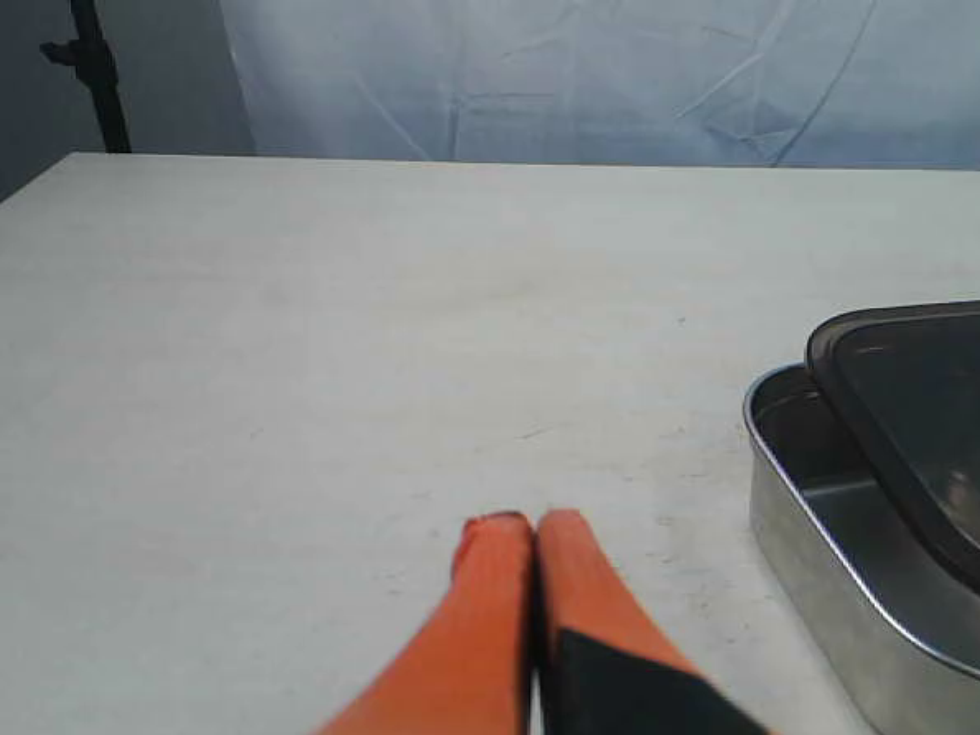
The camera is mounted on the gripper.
| gripper advance to level with the lunch box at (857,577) | 11.0 cm |
| the lunch box side relative to gripper (left/right) | Right |
